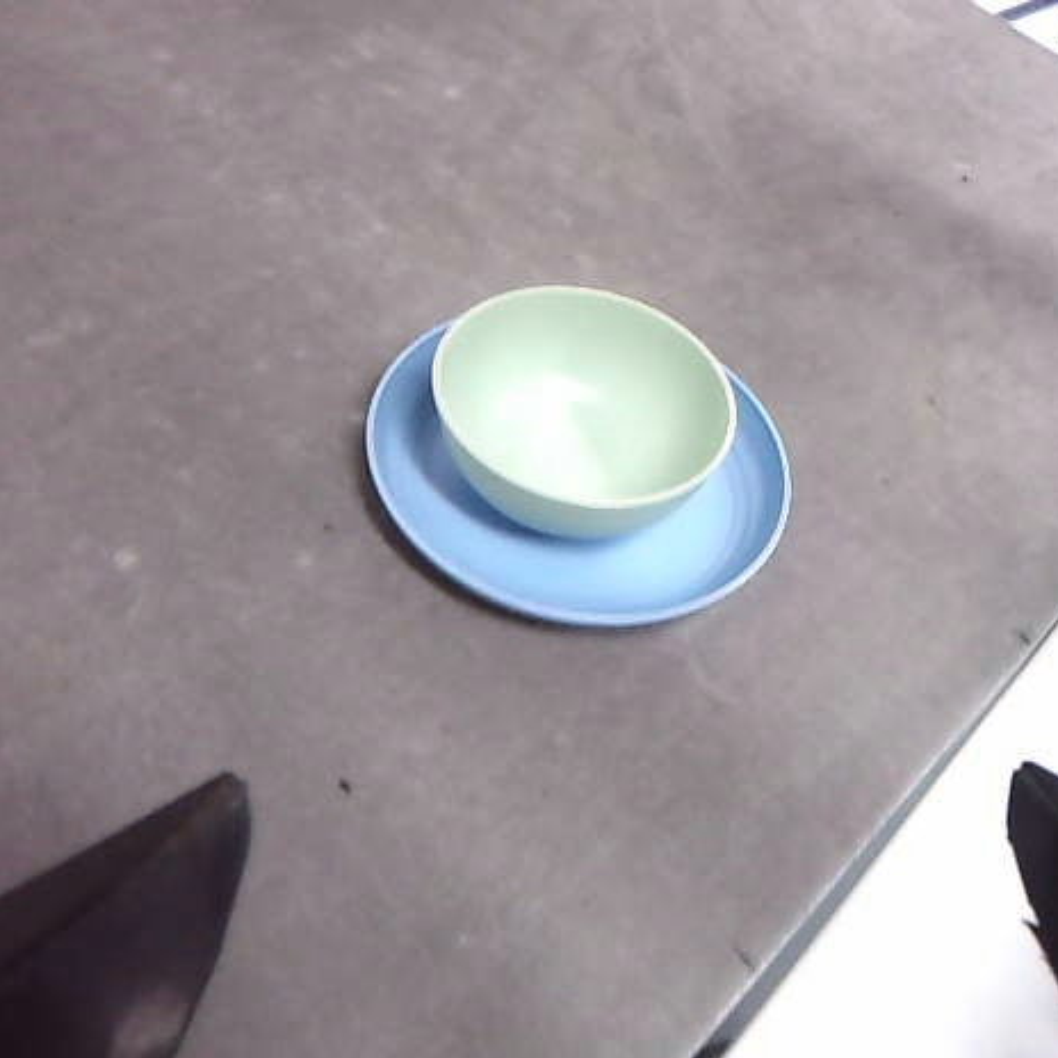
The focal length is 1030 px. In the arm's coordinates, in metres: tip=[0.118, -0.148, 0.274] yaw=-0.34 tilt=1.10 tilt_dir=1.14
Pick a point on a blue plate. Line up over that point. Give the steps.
Blue plate: pixel (735, 536)
Where the gripper would land: below the image
Error right in the image ≈ 0.089 m
Error up in the image ≈ 0.268 m
Image right, in the arm's axes = (cos(yaw), sin(yaw)) = (cos(-0.34), sin(-0.34)) = (0.943, -0.333)
Image up, in the arm's axes = (-sin(yaw), cos(yaw)) = (0.333, 0.943)
Move = error right × image right + error up × image up = 0.089 × (0.943, -0.333) + 0.268 × (0.333, 0.943) = (0.173, 0.223) m
New position = tip + move = (0.118, -0.148) + (0.173, 0.223) = (0.291, 0.075) m
Distance to move = √(0.173² + 0.223²) = 0.282 m
Lined up to begin with (within 0.02 m)? 0.282 ≥ 0.02, so no
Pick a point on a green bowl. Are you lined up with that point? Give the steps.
Green bowl: pixel (582, 409)
Where the gripper would land: below the image
Error right in the image ≈ 0.013 m
Error up in the image ≈ 0.338 m
Image right, in the arm's axes = (cos(yaw), sin(yaw)) = (cos(-0.34), sin(-0.34)) = (0.943, -0.333)
Image up, in the arm's axes = (-sin(yaw), cos(yaw)) = (0.333, 0.943)
Move = error right × image right + error up × image up = 0.013 × (0.943, -0.333) + 0.338 × (0.333, 0.943) = (0.125, 0.314) m
New position = tip + move = (0.118, -0.148) + (0.125, 0.314) = (0.243, 0.166) m
Distance to move = √(0.125² + 0.314²) = 0.338 m
Lined up (within 0.02 m)? 0.338 ≥ 0.02, so no
